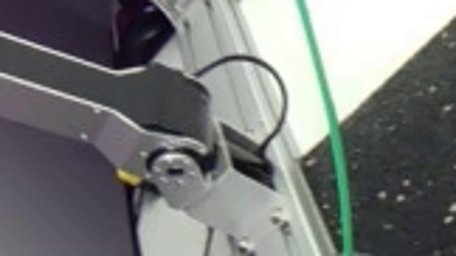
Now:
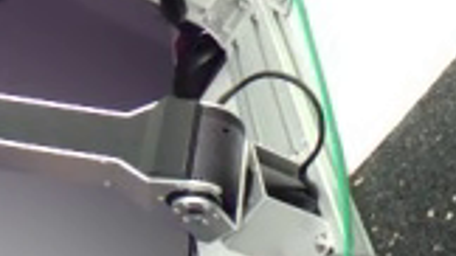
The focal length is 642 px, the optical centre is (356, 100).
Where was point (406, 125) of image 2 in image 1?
[360, 114]
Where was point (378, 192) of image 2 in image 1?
[331, 173]
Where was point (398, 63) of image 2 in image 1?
[353, 56]
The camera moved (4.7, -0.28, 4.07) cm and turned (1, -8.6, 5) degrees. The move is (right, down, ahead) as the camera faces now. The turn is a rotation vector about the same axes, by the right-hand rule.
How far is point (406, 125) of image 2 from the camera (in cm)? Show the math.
Match in image 1: (360, 114)
Lens distortion: small
Without the rotation = (360, 114) rotated by (-1, 8.6, -5) degrees = (459, 121)
Parallax in x = 459 - 406 = 53 px
Pixels from centre = 459 - 356 = 103 px
Depth = (focal length * move right - pixels from centre * move ahead) / parallax = (642 * 4.7 - 103 * 4.07) / 53 = (3017.4 - 419.21) / 53 = 2598.19 / 53 = 49.0 cm
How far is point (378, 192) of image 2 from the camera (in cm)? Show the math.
Match in image 1: (331, 173)
Lens distortion: small
Without the rotation = (331, 173) rotated by (-1, 8.6, -5) degrees = (435, 183)
Parallax in x = 435 - 378 = 57 px
Pixels from centre = 435 - 356 = 79 px
Depth = (focal length * move right - pixels from centre * move ahead) / parallax = (642 * 4.7 - 79 * 4.07) / 57 = (3017.4 - 321.53) / 57 = 2695.87 / 57 = 47.3 cm
